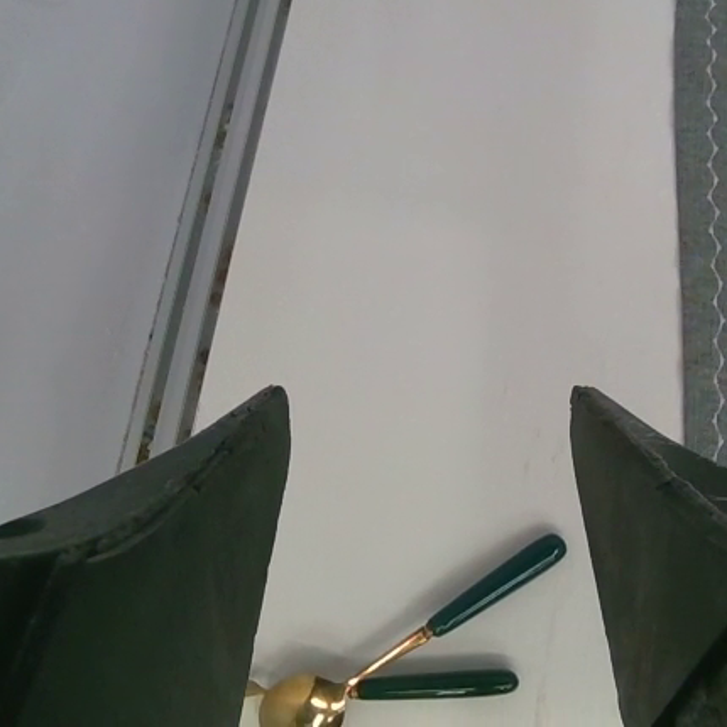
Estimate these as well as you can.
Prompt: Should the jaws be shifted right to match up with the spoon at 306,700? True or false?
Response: false

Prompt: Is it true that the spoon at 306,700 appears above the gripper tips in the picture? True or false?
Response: false

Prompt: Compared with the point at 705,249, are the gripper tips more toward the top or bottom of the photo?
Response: bottom

